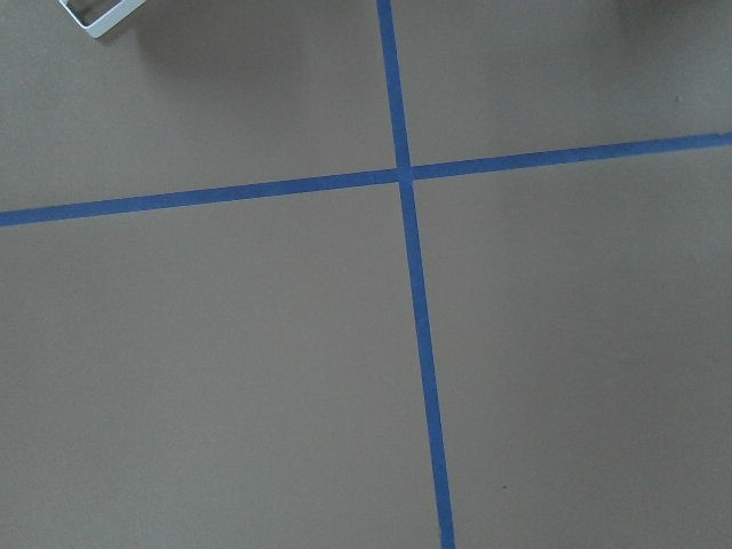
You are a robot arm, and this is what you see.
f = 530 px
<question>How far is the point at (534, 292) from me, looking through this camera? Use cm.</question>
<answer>37.8 centimeters</answer>
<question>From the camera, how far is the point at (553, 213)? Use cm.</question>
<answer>37.9 centimeters</answer>
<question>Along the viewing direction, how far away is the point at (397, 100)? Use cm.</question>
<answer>37.6 centimeters</answer>
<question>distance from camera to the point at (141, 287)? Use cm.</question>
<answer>36.8 centimeters</answer>
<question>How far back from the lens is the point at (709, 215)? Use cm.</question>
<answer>38.3 centimeters</answer>
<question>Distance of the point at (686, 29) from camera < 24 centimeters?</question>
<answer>no</answer>
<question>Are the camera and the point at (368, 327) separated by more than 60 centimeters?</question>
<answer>no</answer>
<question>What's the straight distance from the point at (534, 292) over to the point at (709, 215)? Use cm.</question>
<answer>14.0 centimeters</answer>
